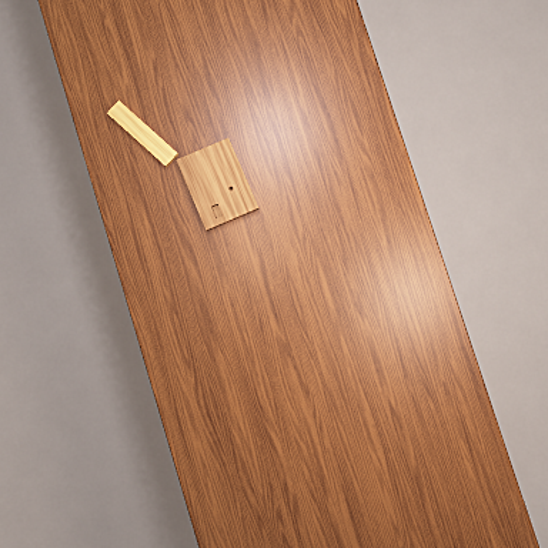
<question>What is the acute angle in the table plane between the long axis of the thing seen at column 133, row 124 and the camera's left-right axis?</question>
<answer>42 degrees</answer>
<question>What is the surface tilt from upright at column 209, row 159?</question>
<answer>90 degrees</answer>
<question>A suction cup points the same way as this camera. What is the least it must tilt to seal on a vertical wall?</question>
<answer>85 degrees</answer>
